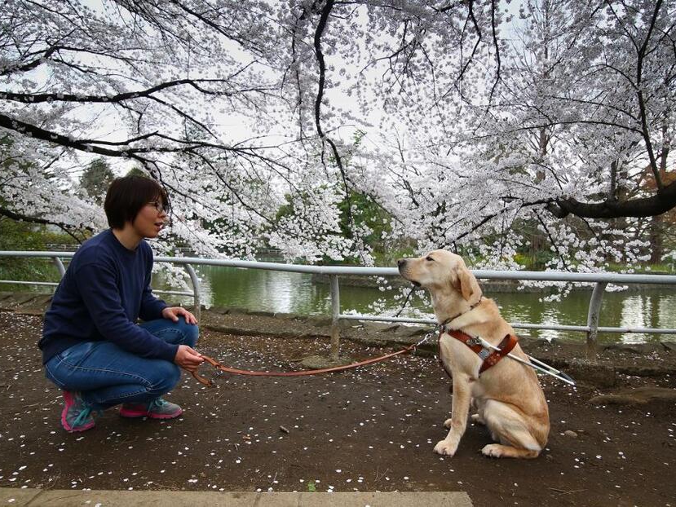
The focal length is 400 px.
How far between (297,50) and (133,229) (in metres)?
3.40

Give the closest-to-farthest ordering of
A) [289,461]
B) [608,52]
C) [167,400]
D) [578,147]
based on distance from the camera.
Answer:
[289,461]
[167,400]
[608,52]
[578,147]

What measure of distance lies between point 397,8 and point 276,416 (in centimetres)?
388

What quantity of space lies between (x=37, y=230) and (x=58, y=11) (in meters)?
9.93

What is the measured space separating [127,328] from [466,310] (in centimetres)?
197

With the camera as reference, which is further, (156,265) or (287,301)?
(287,301)

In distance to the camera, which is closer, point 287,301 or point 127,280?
point 127,280

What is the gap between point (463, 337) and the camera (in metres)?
2.41

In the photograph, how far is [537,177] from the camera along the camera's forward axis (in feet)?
26.0

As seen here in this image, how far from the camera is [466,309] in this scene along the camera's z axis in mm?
2497

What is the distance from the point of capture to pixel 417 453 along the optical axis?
7.54 ft

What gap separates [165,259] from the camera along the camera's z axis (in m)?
4.59

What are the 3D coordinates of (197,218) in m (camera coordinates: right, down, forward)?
(-3.08, -0.76, 8.82)

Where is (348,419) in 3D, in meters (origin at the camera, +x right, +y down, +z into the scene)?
(0.07, 1.16, 2.78)

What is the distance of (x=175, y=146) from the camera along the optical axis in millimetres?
7423

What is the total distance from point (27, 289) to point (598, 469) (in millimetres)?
15697

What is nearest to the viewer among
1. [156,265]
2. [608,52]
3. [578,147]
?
[608,52]

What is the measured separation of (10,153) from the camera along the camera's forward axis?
9496 mm

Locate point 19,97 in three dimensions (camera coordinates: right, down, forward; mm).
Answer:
(-4722, -2318, 6000)

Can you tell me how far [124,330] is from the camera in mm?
2143

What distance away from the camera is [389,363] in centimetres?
411

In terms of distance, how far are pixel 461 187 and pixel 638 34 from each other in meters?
3.57

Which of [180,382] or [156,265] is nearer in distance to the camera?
[180,382]
